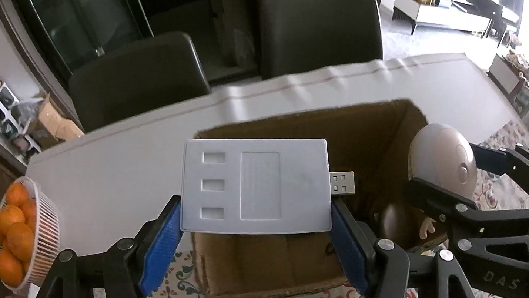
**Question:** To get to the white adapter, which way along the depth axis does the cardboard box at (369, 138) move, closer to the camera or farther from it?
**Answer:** closer

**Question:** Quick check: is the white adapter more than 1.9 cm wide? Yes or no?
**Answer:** Yes

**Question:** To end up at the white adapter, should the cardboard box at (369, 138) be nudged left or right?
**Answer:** left

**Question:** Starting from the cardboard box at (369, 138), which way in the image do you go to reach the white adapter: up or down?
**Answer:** down

